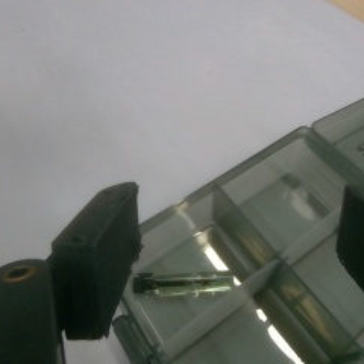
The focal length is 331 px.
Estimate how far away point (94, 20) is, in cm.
30.5
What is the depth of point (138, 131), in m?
0.23
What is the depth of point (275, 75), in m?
0.27
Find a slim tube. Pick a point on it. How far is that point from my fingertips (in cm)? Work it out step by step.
Where the fingertips would meet: at (235, 201), depth ~ 11.2 cm
Slim tube: at (185, 284), depth ~ 17.3 cm
Forward = object depth - fingertip depth = 17.3 - 11.2 = 6.1 cm
Right of the fingertips ~ -2.1 cm
Down from the fingertips ~ 4.7 cm
Total distance = sqrt(forward**2 + right**2 + down**2) = sqrt(6.1**2 + (-2.1)**2 + 4.7**2) = 8.0 cm
